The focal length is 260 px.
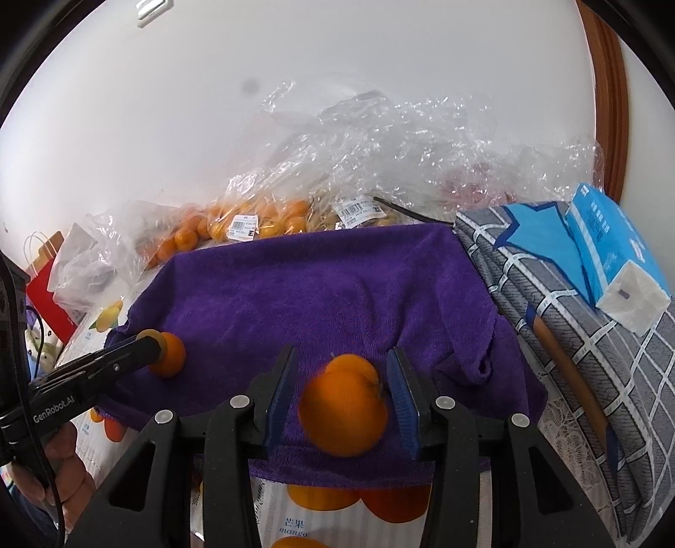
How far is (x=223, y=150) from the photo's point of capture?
0.363m

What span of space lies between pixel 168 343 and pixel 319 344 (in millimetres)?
129

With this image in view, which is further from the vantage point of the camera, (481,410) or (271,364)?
(271,364)

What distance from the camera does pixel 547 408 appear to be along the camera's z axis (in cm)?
12.0

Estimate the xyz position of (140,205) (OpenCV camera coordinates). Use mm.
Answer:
(-302, -122, 287)

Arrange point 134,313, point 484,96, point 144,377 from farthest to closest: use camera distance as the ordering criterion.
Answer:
point 484,96 → point 134,313 → point 144,377

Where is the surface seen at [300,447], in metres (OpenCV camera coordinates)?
(-0.025, 0.094, 0.131)

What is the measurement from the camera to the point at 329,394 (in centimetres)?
11.9

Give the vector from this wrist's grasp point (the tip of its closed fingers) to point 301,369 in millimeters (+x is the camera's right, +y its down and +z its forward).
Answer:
(-31, 22, 49)

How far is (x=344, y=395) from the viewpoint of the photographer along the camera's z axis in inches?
4.67

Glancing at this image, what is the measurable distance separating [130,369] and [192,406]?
5.8 cm

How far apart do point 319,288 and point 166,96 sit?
0.456 meters

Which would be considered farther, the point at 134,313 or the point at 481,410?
the point at 134,313

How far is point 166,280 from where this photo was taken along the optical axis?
10.26 inches

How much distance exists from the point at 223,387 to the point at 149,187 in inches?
19.13

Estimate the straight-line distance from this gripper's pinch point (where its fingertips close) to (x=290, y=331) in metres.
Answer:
0.090

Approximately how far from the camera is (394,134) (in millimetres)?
308

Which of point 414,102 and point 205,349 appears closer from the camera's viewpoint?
point 205,349

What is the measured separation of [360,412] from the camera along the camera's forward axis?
0.115 m

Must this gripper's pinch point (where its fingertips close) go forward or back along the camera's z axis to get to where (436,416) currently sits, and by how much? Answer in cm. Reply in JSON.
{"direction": "back", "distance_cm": 5.7}

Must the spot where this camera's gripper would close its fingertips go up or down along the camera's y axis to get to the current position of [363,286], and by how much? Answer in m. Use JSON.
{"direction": "up", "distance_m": 0.038}

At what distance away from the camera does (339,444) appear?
0.367 feet

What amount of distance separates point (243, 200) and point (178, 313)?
0.198 metres

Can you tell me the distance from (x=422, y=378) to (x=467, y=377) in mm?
70

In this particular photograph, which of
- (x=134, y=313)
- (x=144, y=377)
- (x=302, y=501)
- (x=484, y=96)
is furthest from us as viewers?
(x=484, y=96)

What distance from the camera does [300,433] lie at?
0.140 m

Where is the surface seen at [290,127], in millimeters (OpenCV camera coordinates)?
(-77, -241, 332)
